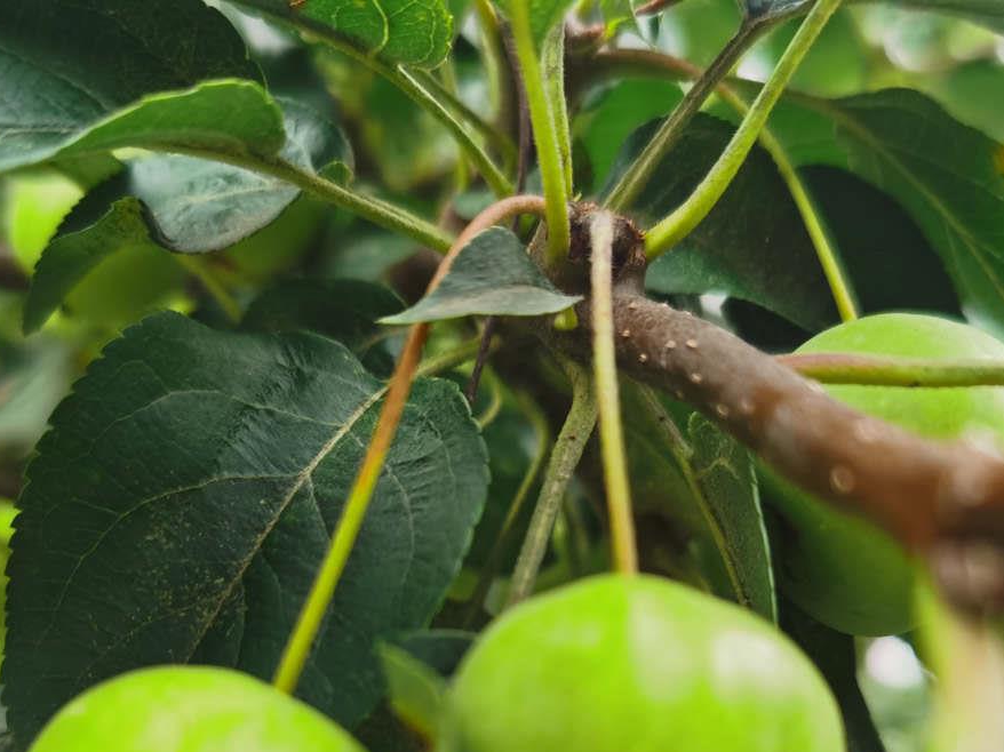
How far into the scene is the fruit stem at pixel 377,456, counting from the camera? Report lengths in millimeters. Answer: 148 millimeters
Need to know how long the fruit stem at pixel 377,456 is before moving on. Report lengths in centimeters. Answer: 3.5 centimeters
